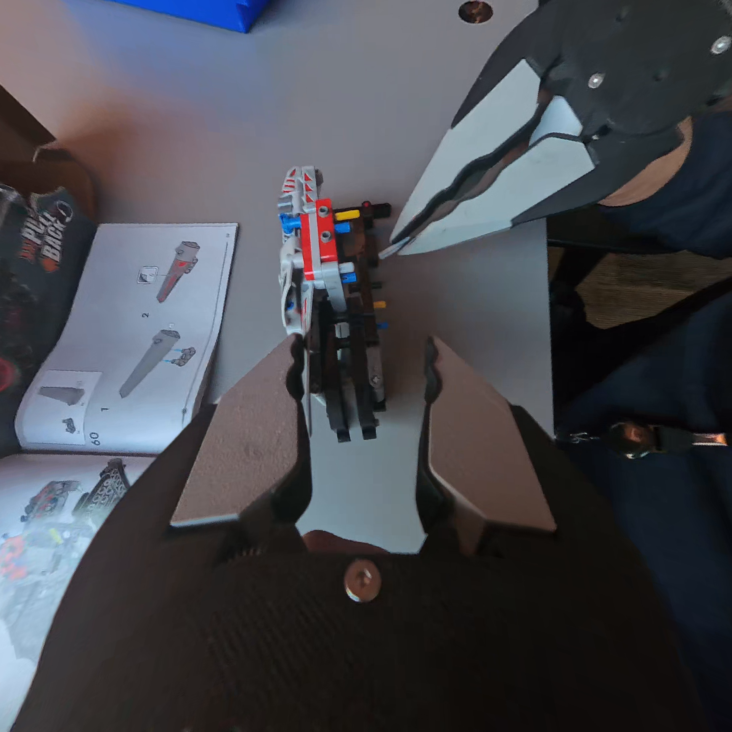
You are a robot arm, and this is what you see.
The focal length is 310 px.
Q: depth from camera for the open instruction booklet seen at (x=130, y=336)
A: 239 mm
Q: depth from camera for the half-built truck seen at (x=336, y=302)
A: 165 mm
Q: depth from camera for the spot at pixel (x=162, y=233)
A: 264 mm
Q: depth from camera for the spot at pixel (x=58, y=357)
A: 232 mm
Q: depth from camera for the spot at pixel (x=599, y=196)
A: 148 mm
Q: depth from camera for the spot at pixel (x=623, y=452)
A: 227 mm
